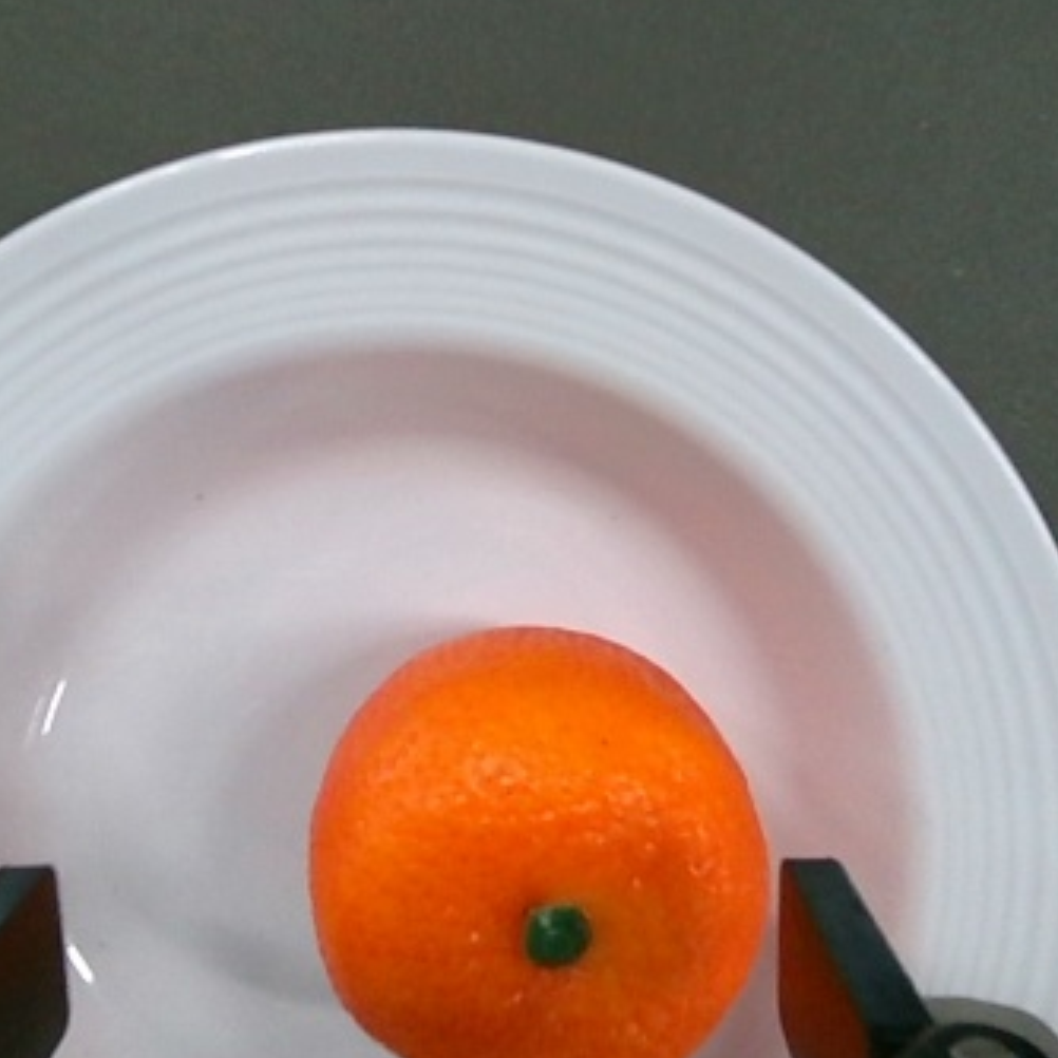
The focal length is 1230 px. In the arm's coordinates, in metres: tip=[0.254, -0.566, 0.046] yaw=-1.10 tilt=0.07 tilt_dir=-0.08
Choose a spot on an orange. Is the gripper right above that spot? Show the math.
Orange: pixel (540, 863)
Going straight down, the gripper lands at: (426, 943)
Error right in the image ≈ 0.015 m
Error up in the image ≈ 0.017 m
Image right, in the arm's axes = (cos(yaw), sin(yaw)) = (cos(-1.10), sin(-1.10)) = (0.454, -0.891)
Image up, in the arm's axes = (-sin(yaw), cos(yaw)) = (0.891, 0.454)
Move = error right × image right + error up × image up = 0.015 × (0.454, -0.891) + 0.017 × (0.891, 0.454) = (0.022, -0.006) m
Goal = tip + move = (0.254, -0.566) + (0.022, -0.006) = (0.276, -0.572) m
Length of the move = √(0.022² + (-0.006)²) = 0.023 m
Lined up (within 0.02 m)? 0.023 ≥ 0.02, so no
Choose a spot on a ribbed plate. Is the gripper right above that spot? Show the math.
Ribbed plate: pixel (372, 340)
Going straight down, the gripper lands at: (426, 943)
Error right in the image ≈ -0.007 m
Error up in the image ≈ 0.083 m
Image right, in the arm's axes = (cos(yaw), sin(yaw)) = (cos(-1.10), sin(-1.10)) = (0.454, -0.891)
Image up, in the arm's axes = (-sin(yaw), cos(yaw)) = (0.891, 0.454)
Move = error right × image right + error up × image up = -0.007 × (0.454, -0.891) + 0.083 × (0.891, 0.454) = (0.071, 0.044) m
Goal = tip + move = (0.254, -0.566) + (0.071, 0.044) = (0.325, -0.522) m
Length of the move = √(0.071² + 0.044²) = 0.084 m
Lined up (within 0.02 m)? 0.084 ≥ 0.02, so no
